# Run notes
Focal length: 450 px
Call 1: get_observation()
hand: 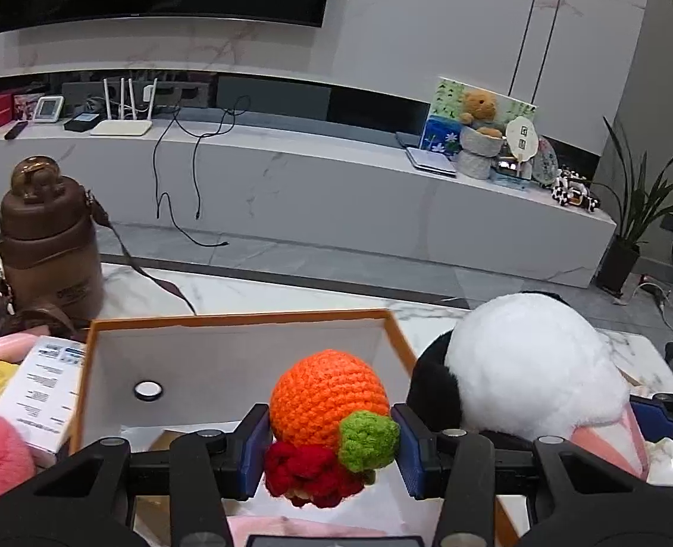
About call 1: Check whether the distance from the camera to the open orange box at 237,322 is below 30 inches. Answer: Yes.
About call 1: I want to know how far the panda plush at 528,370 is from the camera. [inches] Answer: Looks like 5.8 inches.
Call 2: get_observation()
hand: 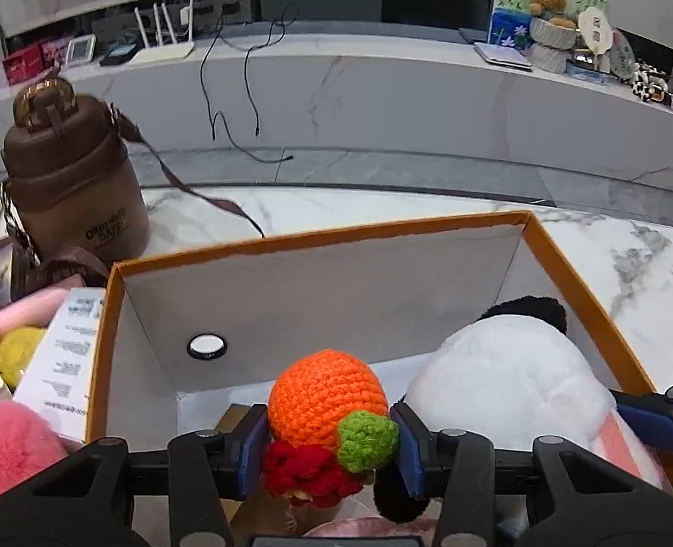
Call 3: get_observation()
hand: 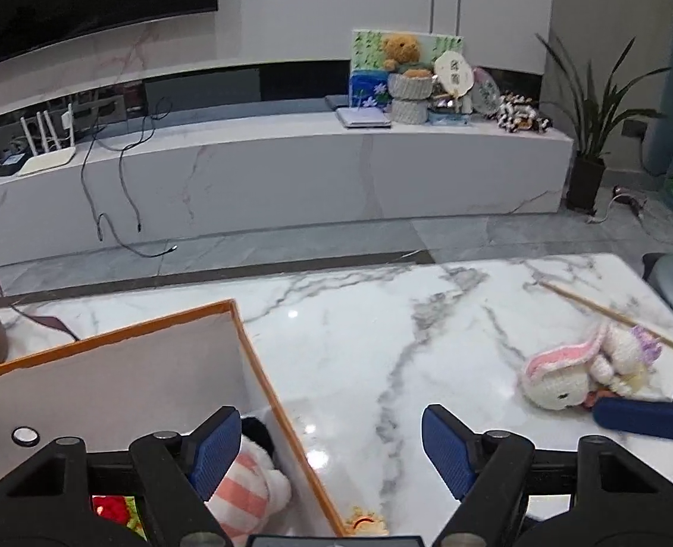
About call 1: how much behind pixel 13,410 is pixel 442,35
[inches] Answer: Looks like 41.8 inches.
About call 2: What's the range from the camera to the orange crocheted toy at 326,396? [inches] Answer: 5.1 inches from the camera.
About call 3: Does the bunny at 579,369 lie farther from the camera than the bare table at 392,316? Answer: No.
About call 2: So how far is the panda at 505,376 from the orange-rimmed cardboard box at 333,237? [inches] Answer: Around 4.1 inches, point to point.
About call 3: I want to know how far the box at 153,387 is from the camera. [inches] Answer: That's 11.0 inches.
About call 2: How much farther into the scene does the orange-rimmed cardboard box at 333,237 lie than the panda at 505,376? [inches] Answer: Close to 2.9 inches.
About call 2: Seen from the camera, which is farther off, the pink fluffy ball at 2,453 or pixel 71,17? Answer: Probably pixel 71,17.
